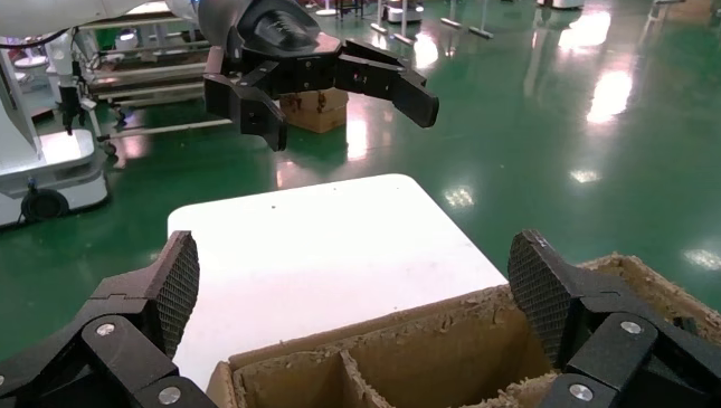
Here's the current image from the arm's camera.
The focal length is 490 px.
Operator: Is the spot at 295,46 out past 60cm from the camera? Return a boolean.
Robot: false
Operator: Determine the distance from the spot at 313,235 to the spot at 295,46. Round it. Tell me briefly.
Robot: Around 65cm, point to point.
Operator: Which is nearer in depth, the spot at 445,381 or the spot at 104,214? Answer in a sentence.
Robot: That's the spot at 445,381.
